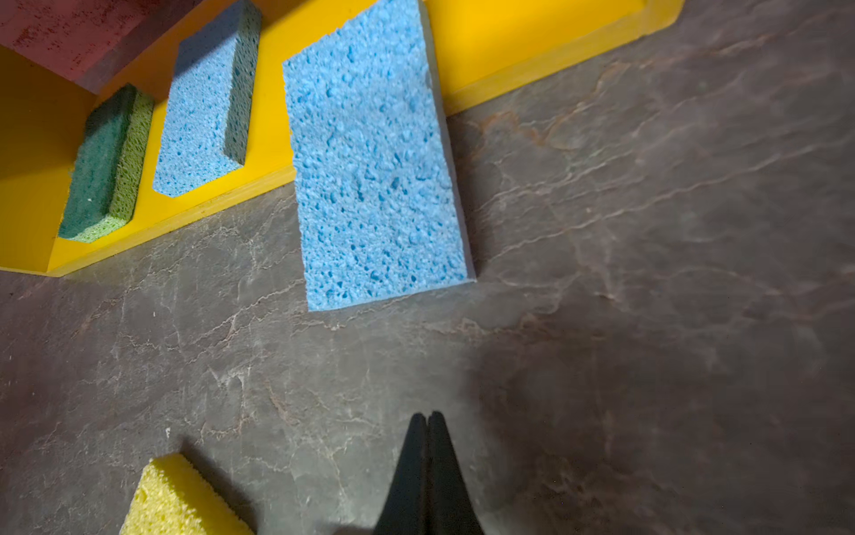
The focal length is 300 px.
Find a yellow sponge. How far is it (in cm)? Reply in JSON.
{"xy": [176, 506], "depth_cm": 14.2}
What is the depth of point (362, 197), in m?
0.129
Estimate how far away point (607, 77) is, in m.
0.117
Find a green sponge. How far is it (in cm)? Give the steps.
Location: (111, 154)
Opposite edges: (91, 242), (128, 85)
Size in the image = sqrt((128 - 91)^2 + (242 - 85)^2) = 161 px
True size: about 12.5 cm
Distance = focal length * true size / size in the image = 300 * 12.5 / 161 = 23.3 cm
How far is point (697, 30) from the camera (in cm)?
10.7
